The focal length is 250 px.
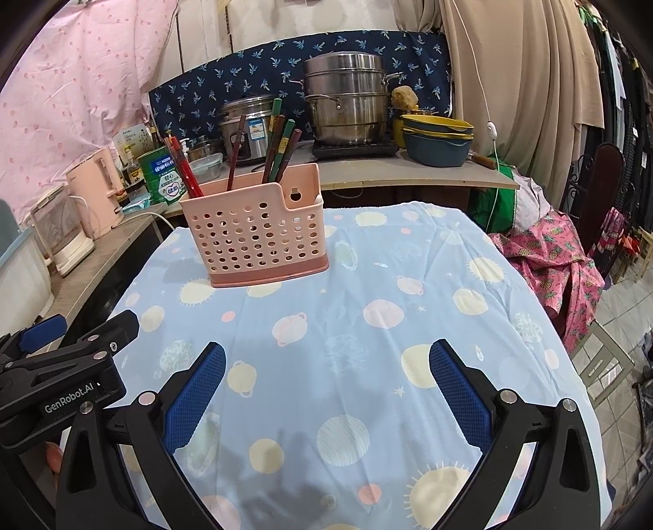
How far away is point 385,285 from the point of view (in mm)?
336

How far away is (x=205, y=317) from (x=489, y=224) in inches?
35.96

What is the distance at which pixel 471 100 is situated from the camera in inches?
29.91

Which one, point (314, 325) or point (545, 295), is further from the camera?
point (545, 295)

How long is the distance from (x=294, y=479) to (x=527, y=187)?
1.08m

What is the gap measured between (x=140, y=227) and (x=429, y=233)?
66.9 centimetres

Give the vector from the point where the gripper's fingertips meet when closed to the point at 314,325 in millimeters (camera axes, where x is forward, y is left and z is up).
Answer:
(164, 17, -24)

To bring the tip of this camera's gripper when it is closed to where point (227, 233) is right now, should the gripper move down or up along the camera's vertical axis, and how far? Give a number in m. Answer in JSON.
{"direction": "up", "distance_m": 0.090}

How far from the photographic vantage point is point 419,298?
1.021 ft

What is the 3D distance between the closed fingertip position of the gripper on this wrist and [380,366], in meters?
0.14

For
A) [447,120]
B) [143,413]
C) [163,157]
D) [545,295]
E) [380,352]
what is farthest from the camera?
[447,120]

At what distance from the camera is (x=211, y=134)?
3.372 ft

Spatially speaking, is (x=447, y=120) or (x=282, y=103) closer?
(x=447, y=120)

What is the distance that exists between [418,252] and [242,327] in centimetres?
28.5

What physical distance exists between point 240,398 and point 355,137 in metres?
0.77

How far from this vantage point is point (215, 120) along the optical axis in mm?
977

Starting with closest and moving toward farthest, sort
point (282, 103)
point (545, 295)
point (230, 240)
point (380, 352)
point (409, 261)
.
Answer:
1. point (380, 352)
2. point (230, 240)
3. point (409, 261)
4. point (545, 295)
5. point (282, 103)

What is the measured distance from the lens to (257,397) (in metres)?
0.23

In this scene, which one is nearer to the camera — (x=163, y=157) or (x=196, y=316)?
(x=196, y=316)

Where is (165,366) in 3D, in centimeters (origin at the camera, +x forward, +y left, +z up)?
(25.2, 20.2, -11.5)

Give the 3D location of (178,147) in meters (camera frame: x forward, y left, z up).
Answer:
(0.271, 0.206, 0.173)

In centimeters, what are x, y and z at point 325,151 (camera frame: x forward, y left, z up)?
(74.3, 0.8, 39.0)

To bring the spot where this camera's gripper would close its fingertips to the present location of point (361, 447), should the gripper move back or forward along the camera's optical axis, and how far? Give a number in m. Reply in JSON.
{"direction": "forward", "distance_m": 0.052}

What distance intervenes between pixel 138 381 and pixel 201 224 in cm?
22.5

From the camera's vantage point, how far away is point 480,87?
0.70 meters

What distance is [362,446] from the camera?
182mm

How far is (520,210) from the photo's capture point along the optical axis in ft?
2.21
